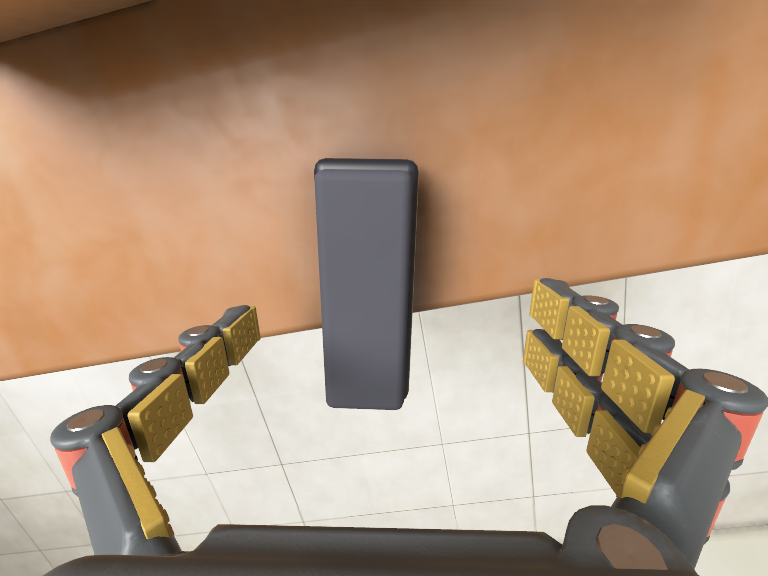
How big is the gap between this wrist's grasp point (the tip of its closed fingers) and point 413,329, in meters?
0.90

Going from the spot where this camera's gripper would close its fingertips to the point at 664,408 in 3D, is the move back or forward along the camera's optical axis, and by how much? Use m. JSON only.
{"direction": "back", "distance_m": 0.081}

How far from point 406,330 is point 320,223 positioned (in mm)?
70

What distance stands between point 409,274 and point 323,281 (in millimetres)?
45

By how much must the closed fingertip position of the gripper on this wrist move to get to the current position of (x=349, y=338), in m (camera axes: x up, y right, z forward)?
(-0.010, -0.021, 0.008)

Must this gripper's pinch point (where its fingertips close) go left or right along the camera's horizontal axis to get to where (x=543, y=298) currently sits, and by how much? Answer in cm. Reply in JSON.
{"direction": "right", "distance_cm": 6.6}

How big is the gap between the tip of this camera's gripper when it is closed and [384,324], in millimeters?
6

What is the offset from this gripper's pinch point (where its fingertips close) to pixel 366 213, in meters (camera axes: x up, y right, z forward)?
(0.051, -0.012, -0.014)

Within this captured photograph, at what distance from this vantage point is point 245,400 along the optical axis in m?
1.17

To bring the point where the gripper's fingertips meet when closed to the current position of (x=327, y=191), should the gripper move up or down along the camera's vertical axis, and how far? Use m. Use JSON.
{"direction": "up", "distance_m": 0.060}

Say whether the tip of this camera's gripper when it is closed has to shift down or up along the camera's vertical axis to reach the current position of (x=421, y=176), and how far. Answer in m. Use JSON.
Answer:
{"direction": "up", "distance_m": 0.079}

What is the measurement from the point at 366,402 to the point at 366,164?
0.413 ft

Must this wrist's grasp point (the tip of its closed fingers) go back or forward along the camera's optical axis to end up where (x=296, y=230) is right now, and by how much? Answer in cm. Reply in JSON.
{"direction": "forward", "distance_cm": 3.5}

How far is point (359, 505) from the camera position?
131.6cm

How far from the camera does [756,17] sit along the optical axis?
16.1cm

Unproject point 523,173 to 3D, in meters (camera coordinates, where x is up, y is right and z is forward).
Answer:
(0.063, 0.077, 0.187)

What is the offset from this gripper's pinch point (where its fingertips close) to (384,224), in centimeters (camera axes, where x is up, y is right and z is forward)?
(4.6, -0.3, -1.2)

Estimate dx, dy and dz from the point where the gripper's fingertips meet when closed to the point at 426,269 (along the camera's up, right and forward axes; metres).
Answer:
(0.028, 0.023, 0.040)

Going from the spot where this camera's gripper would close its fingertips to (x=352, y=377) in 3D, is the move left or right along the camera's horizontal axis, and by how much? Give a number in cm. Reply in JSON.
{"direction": "left", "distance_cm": 2.1}

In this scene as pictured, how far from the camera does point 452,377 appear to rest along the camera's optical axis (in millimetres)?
1107
